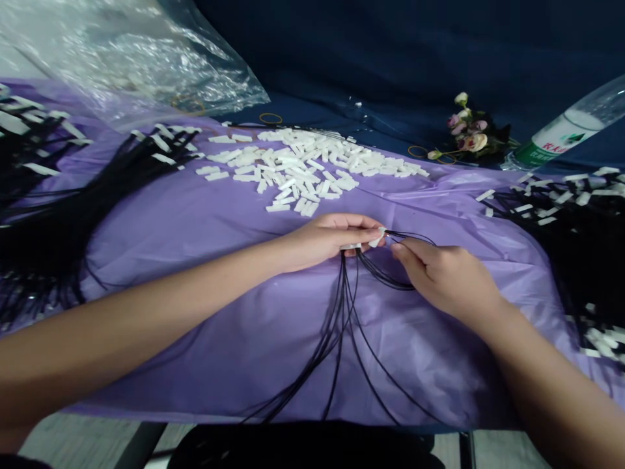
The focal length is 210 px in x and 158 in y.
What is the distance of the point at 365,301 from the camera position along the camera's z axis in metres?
0.220

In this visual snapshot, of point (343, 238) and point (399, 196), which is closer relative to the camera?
point (343, 238)

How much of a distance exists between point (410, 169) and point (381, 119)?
0.596 feet

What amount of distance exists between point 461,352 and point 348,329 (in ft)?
0.408

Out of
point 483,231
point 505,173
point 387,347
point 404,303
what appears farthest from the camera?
point 505,173

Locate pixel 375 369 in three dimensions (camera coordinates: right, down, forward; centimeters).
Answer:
(6.0, 17.1, 19.0)

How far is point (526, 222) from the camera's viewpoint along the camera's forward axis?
0.901 feet

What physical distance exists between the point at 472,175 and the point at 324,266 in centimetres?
33.7

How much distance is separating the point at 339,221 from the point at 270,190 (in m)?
0.145

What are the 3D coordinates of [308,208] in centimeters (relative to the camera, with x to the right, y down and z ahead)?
(-0.4, -5.0, 29.5)

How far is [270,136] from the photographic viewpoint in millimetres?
370

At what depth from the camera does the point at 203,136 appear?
375 millimetres

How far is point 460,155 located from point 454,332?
41.2 cm

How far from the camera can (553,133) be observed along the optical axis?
25.5cm

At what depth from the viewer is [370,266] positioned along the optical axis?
0.225 m

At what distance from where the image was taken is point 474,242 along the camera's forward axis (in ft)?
0.851

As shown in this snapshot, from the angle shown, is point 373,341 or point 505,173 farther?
point 505,173

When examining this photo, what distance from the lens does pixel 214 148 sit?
0.355 m

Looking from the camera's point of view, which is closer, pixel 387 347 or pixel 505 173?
pixel 387 347

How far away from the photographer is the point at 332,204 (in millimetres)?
306

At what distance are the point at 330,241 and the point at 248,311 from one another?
0.128 metres

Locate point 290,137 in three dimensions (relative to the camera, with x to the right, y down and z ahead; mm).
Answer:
(-37, -223, 366)

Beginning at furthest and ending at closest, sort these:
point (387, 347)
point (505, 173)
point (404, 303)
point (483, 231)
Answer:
point (505, 173), point (483, 231), point (404, 303), point (387, 347)
